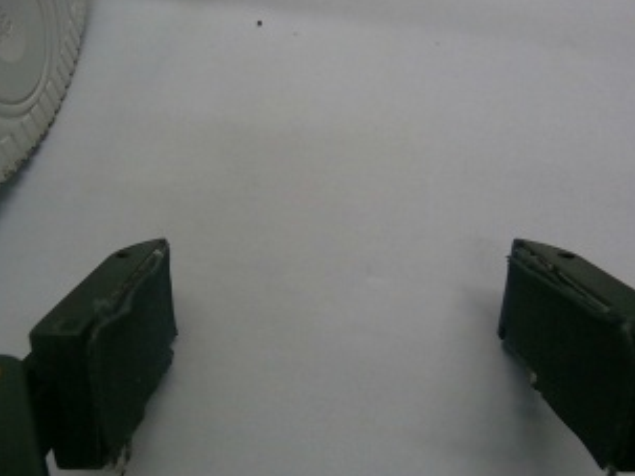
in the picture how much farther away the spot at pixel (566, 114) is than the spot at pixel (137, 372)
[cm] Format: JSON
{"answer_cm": 7.0}

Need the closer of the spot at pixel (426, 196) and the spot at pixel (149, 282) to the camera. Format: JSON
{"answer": "spot at pixel (149, 282)"}

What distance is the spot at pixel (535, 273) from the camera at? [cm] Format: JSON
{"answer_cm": 8.0}

